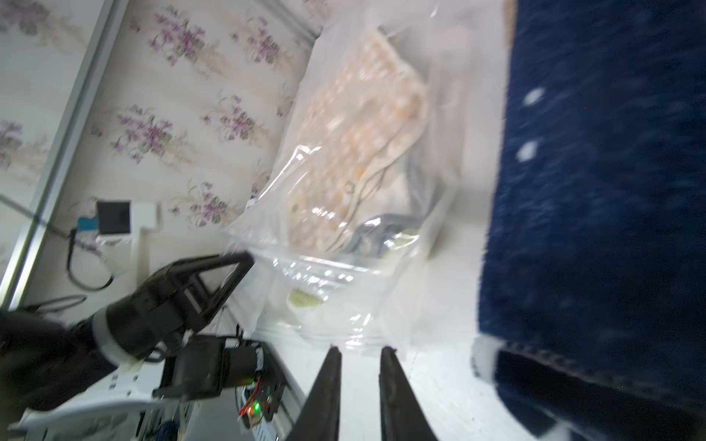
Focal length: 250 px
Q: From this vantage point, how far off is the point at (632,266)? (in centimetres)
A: 9.7 cm
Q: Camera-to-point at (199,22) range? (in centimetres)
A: 59.8 cm
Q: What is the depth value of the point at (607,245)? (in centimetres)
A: 10.2 cm
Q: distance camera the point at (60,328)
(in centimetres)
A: 22.0 cm
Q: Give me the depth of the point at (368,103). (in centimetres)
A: 36.0 cm
